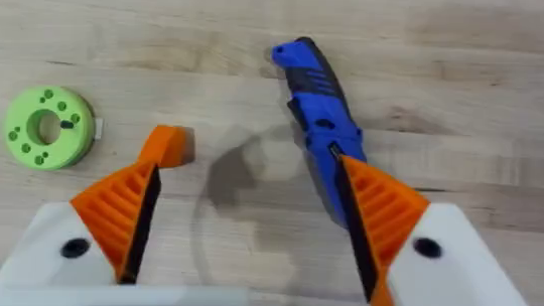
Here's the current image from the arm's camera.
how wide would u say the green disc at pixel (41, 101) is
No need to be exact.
approx. 92 mm
